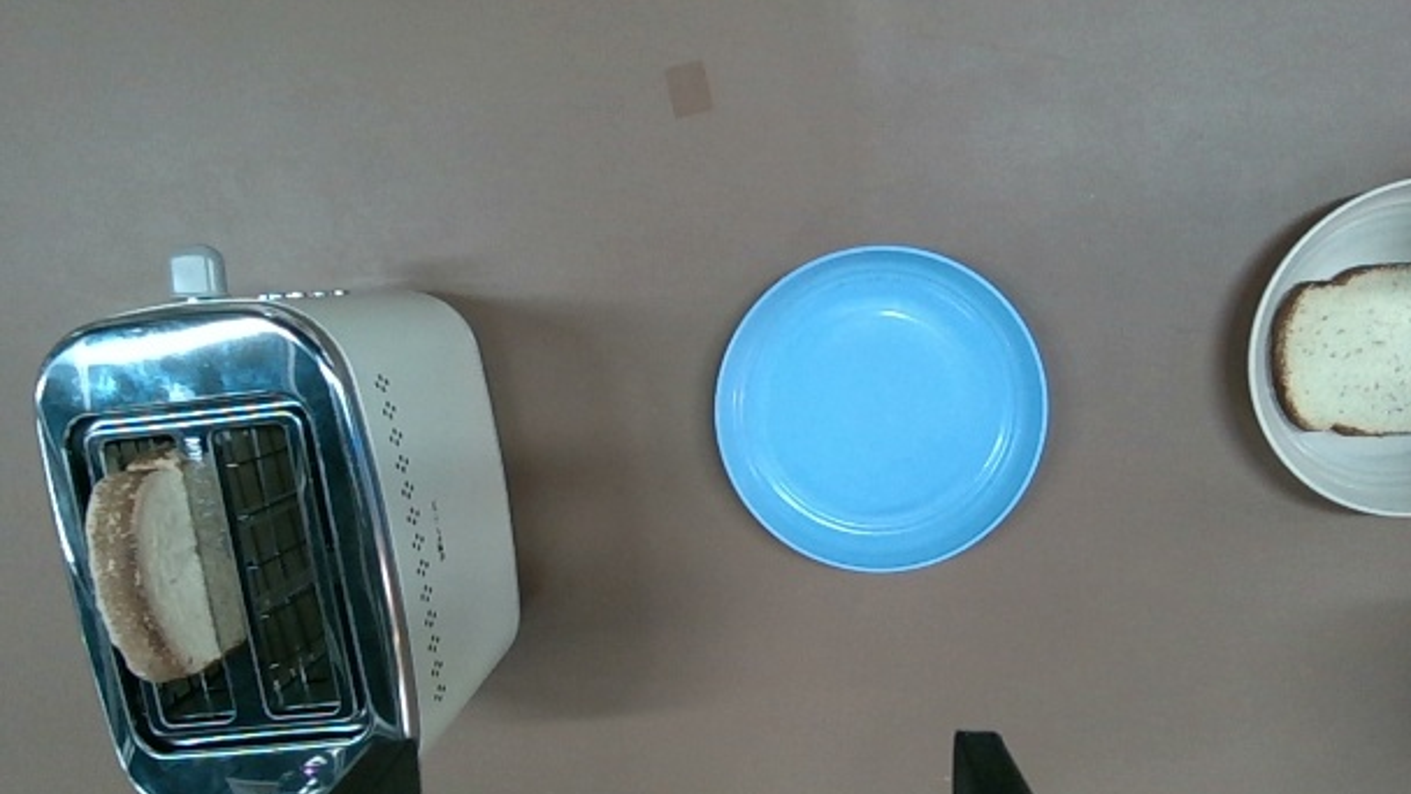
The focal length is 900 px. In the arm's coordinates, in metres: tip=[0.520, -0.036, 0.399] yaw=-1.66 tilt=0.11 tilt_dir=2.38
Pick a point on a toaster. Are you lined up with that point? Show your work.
Toaster: pixel (333, 407)
Where the gripper would land: (778, 399)
Gap right in the picture ≈ -0.190 m
Gap up in the picture ≈ 0.026 m
Picture right, in the arm's axes = (cos(yaw), sin(yaw)) = (cos(-1.66), sin(-1.66)) = (-0.089, -0.996)
Picture up, in the arm's axes = (-sin(yaw), cos(yaw)) = (0.996, -0.089)
Move = gap right × picture right + gap up × picture up = -0.190 × (-0.089, -0.996) + 0.026 × (0.996, -0.089) = (0.043, 0.187) m
Target = tip + move = (0.520, -0.036) + (0.043, 0.187) = (0.563, 0.151) m
Length of the move = √(0.043² + 0.187²) = 0.192 m
Lined up (within 0.02 m)? 0.192 ≥ 0.02, so no
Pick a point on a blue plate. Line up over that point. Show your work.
Blue plate: pixel (885, 379)
Where the gripper would land: (778, 399)
Gap right in the picture ≈ 0.065 m
Gap up in the picture ≈ 0.012 m
Picture right, in the arm's axes = (cos(yaw), sin(yaw)) = (cos(-1.66), sin(-1.66)) = (-0.089, -0.996)
Picture up, in the arm's axes = (-sin(yaw), cos(yaw)) = (0.996, -0.089)
Move = gap right × picture right + gap up × picture up = 0.065 × (-0.089, -0.996) + 0.012 × (0.996, -0.089) = (0.006, -0.066) m
Target = tip + move = (0.520, -0.036) + (0.006, -0.066) = (0.526, -0.102) m
Length of the move = √(0.006² + (-0.066)²) = 0.066 m
Lined up before moving (within 0.02 m)? 0.066 ≥ 0.02, so no
